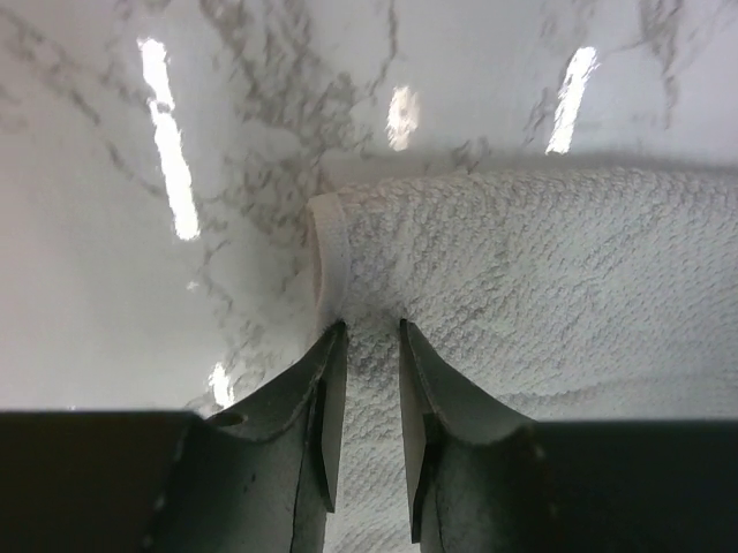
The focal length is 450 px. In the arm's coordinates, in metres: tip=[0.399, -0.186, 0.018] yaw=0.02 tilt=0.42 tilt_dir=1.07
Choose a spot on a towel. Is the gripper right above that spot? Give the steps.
Towel: pixel (578, 290)
Where the gripper would land: (370, 333)
Offset right in the picture: about 0.074 m
Offset up in the picture: about 0.008 m
Picture right, in the arm's axes = (cos(yaw), sin(yaw)) = (cos(0.02), sin(0.02)) = (1.000, 0.020)
Picture up, in the arm's axes = (-sin(yaw), cos(yaw)) = (-0.020, 1.000)
Move = offset right * picture right + offset up * picture up = 0.074 * (1.000, 0.020) + 0.008 * (-0.020, 1.000) = (0.074, 0.009) m
New position = tip + move = (0.399, -0.186) + (0.074, 0.009) = (0.473, -0.177) m
Distance to move = sqrt(0.074^2 + 0.009^2) = 0.075 m
Lined up (within 0.02 m)? 0.075 >= 0.02, so no
